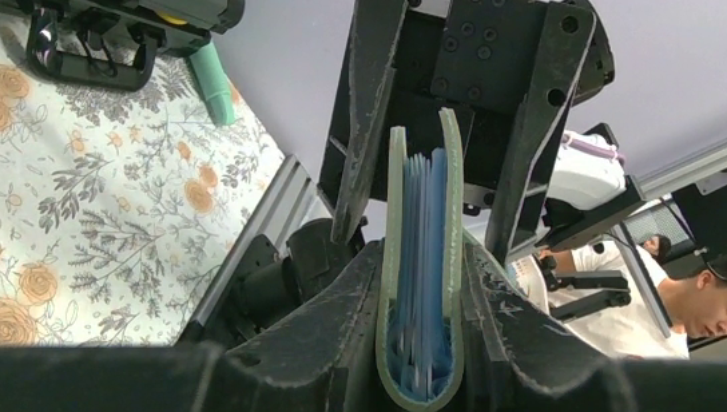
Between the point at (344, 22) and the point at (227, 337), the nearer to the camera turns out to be the point at (227, 337).
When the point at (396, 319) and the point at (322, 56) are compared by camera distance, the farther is the point at (322, 56).
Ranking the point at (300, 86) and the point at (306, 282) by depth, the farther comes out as the point at (300, 86).
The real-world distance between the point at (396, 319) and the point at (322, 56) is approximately 0.732 metres.
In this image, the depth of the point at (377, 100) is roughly 0.210 metres.
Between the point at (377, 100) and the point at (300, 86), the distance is 0.637 metres.
